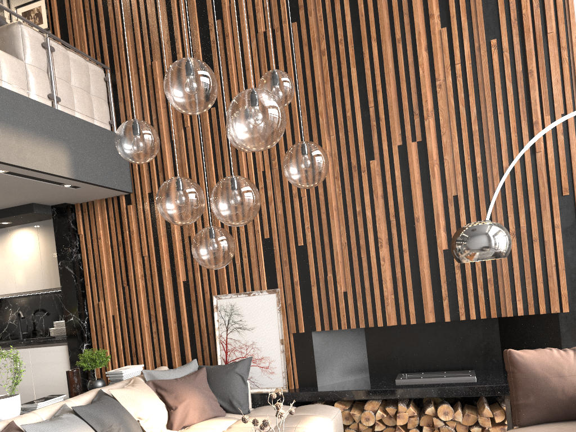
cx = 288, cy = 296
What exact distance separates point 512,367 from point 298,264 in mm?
2195

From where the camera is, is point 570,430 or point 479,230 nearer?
point 479,230

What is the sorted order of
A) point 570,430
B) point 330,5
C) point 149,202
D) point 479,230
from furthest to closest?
point 149,202
point 330,5
point 570,430
point 479,230

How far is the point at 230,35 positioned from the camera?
4848 millimetres

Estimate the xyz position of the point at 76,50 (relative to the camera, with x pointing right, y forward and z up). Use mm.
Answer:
(-2052, 4782, 2382)

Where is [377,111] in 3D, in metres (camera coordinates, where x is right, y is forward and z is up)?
(0.81, 4.46, 1.67)

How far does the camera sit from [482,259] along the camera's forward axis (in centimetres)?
264

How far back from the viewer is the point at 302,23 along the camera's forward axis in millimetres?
4616

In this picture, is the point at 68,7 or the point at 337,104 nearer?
the point at 337,104

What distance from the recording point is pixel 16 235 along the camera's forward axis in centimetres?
592

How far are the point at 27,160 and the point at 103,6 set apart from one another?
7.93 ft

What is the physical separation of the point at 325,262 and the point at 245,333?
3.49ft

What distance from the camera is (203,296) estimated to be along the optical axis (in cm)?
511

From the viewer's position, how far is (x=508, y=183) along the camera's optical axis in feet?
13.6

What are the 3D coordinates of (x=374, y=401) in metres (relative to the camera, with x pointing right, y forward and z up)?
(0.79, 4.46, -0.95)

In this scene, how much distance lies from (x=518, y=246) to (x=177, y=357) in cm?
347

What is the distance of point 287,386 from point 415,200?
82.3 inches

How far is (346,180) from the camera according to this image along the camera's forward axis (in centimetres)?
457

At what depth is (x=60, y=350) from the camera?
558cm

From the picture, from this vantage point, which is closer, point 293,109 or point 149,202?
point 293,109

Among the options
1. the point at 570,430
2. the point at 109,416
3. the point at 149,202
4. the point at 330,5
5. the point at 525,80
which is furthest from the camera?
the point at 149,202

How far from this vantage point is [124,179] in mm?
5168

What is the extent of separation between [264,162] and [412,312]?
2.01 m
